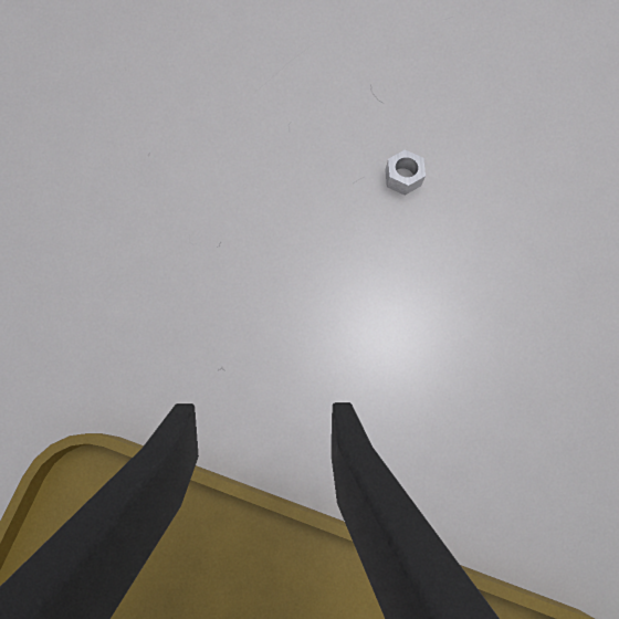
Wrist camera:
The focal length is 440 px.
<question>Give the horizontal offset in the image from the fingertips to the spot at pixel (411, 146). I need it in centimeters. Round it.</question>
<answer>Right: 6 cm.</answer>
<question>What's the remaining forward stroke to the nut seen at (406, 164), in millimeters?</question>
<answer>Approximately 131 mm.</answer>
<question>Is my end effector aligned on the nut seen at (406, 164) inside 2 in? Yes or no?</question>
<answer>No.</answer>
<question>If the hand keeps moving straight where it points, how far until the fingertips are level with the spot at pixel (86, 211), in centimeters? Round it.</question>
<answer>Approximately 13 cm.</answer>
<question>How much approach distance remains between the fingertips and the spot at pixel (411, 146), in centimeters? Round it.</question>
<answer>Approximately 14 cm.</answer>
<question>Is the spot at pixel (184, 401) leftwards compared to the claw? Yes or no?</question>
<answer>Yes.</answer>
